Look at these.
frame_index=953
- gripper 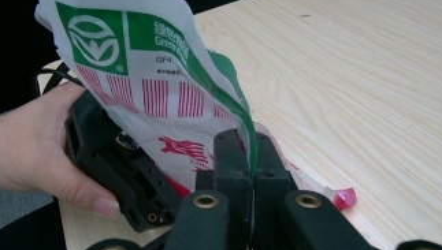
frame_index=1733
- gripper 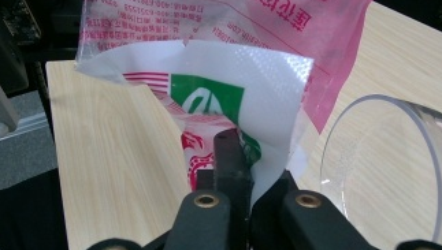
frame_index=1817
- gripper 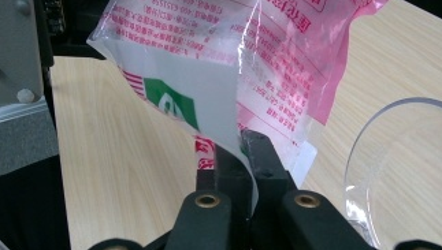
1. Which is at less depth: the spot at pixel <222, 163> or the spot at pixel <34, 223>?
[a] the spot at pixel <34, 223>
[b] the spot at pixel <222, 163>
[b] the spot at pixel <222, 163>
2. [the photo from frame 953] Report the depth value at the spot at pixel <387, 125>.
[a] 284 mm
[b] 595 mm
[a] 284 mm
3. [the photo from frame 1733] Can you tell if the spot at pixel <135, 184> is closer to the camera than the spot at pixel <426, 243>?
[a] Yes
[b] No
[b] No
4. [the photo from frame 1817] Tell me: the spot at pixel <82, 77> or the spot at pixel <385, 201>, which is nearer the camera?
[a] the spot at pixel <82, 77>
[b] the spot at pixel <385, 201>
[b] the spot at pixel <385, 201>
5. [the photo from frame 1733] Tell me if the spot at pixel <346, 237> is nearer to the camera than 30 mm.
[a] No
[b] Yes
[a] No
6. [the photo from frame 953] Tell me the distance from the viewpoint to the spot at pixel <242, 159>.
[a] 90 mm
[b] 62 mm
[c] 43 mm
[a] 90 mm
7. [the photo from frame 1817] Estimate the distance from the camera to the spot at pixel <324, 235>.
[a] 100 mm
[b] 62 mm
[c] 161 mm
[b] 62 mm
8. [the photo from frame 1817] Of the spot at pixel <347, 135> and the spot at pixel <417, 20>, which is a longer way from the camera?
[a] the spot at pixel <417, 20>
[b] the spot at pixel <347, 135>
[a] the spot at pixel <417, 20>
